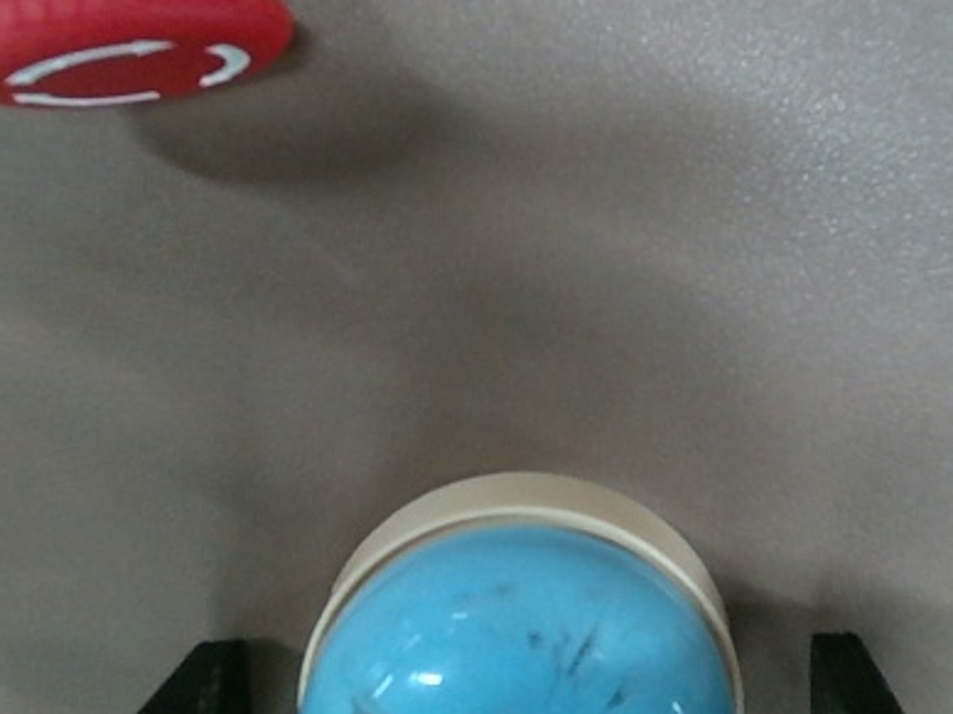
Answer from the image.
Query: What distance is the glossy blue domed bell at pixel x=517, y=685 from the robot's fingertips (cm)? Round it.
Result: 6 centimetres
